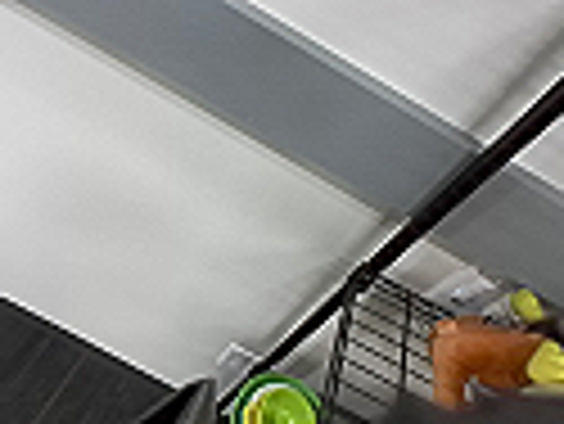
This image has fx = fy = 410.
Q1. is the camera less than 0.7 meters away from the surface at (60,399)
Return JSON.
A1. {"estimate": false}

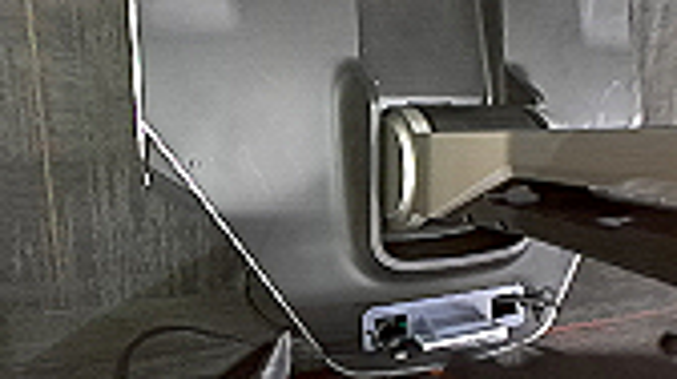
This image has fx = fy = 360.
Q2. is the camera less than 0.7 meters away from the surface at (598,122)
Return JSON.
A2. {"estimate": true}

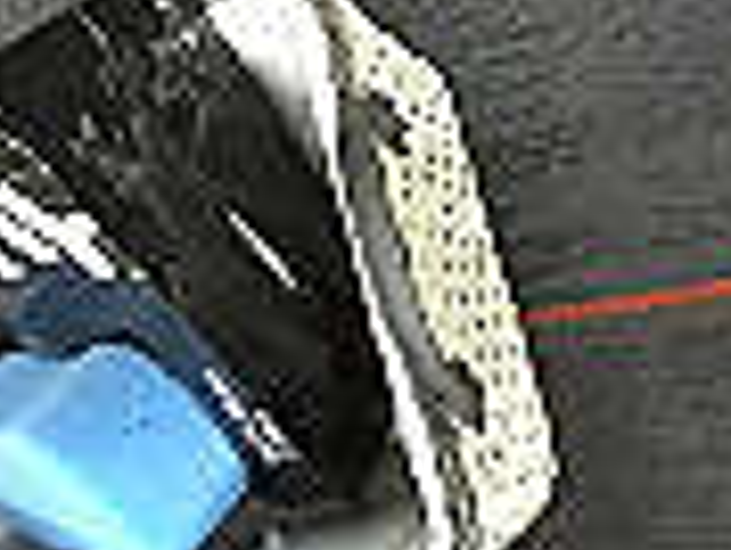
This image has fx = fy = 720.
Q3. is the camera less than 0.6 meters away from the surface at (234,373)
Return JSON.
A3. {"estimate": true}

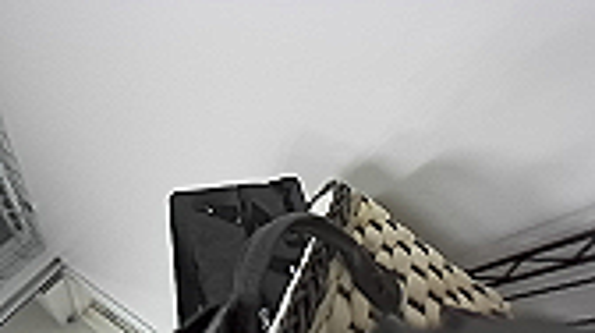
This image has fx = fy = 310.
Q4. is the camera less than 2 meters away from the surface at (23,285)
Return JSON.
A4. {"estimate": true}

